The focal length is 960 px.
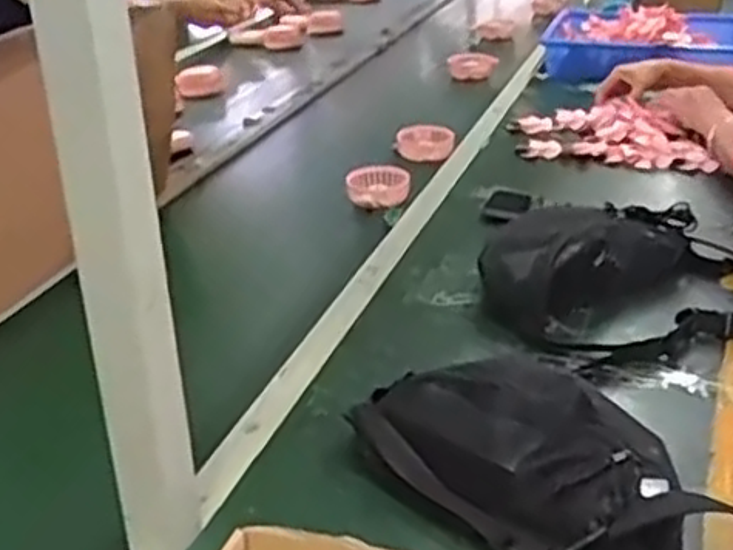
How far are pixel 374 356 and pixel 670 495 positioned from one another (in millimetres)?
334

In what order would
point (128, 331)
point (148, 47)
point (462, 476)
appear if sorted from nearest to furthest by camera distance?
point (128, 331)
point (462, 476)
point (148, 47)

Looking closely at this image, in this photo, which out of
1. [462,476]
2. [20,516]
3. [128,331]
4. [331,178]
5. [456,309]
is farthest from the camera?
[331,178]

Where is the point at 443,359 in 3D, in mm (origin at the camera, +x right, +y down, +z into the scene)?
(78, 84, 961)

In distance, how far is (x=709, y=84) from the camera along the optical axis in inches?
59.17

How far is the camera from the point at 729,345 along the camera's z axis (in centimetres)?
95.6

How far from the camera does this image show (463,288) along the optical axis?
107.2 centimetres

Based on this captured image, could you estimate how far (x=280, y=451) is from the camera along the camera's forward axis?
0.829 metres

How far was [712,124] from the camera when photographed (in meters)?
1.406

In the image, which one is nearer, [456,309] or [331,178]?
[456,309]

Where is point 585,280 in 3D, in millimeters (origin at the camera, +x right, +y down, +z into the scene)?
(237, 6, 1029)

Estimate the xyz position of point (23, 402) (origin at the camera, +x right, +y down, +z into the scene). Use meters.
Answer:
(-0.336, 0.125, 0.956)

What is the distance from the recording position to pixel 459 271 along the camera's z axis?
3.718 feet

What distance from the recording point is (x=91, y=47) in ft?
1.803

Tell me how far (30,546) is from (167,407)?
26.2cm

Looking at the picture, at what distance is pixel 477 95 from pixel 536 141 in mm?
694

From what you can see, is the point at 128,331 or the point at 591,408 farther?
the point at 591,408

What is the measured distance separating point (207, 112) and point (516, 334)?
979 mm

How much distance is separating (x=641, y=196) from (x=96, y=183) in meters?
0.996

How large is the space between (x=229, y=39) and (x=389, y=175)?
851 millimetres

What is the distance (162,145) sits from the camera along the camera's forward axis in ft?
4.192

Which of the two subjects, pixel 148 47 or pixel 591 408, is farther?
pixel 148 47

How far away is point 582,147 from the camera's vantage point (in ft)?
4.673
